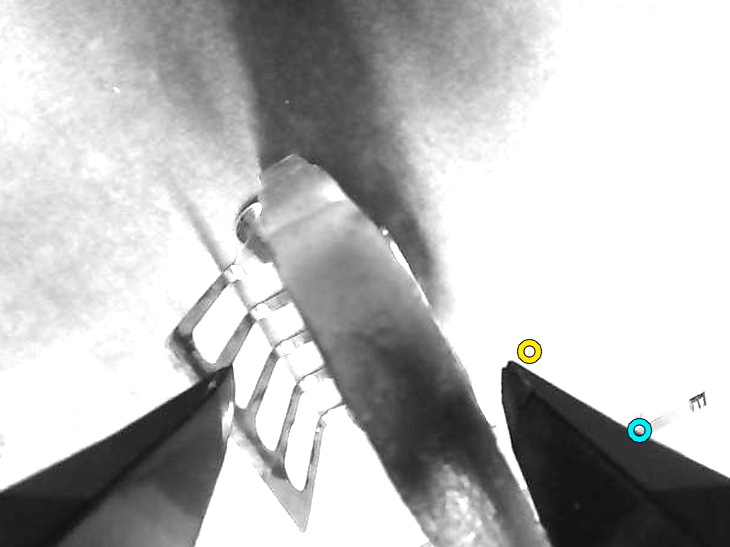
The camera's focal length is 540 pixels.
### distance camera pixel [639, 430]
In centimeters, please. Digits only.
25.9

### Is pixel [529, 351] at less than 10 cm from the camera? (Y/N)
N

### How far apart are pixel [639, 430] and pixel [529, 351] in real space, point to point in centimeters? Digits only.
7.2

